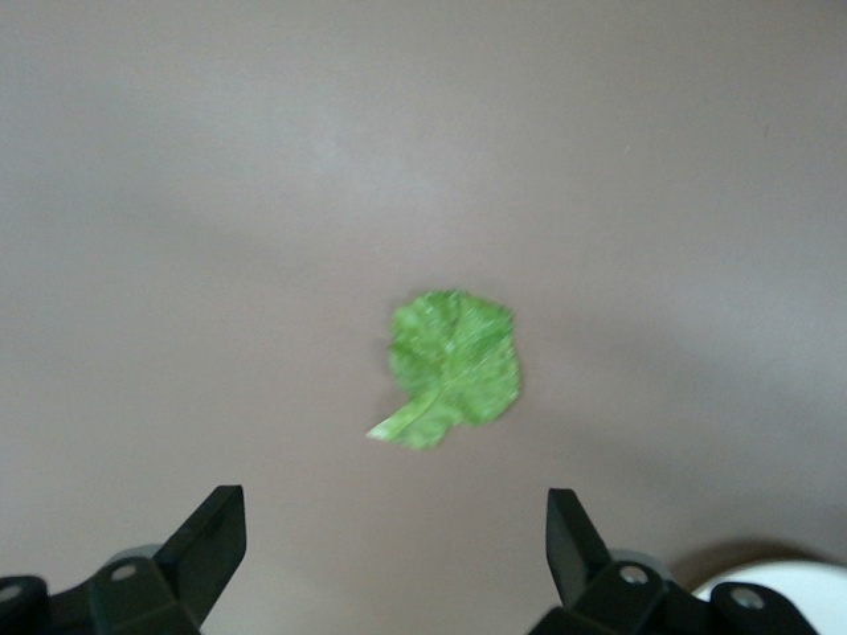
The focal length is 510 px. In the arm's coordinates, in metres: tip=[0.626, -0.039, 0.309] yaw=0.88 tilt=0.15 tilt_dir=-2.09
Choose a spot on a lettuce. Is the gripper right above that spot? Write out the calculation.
Lettuce: at (453, 365)
Where the gripper would land: (467, 354)
Offset right in the picture ≈ -0.013 m
Offset up in the picture ≈ -0.011 m
Picture right, in the arm's axes = (cos(yaw), sin(yaw)) = (cos(0.88), sin(0.88)) = (0.637, 0.771)
Picture up, in the arm's axes = (-sin(yaw), cos(yaw)) = (-0.771, 0.637)
Move = offset right × picture right + offset up × picture up = -0.013 × (0.637, 0.771) + (-0.011) × (-0.771, 0.637) = (0.000, -0.017) m
Target = tip + move = (0.626, -0.039) + (0.000, -0.017) = (0.626, -0.056) m
Length of the move = √(0.000² + (-0.017)²) = 0.017 m
Lined up (within 0.02 m)? 0.017 < 0.02, so yes
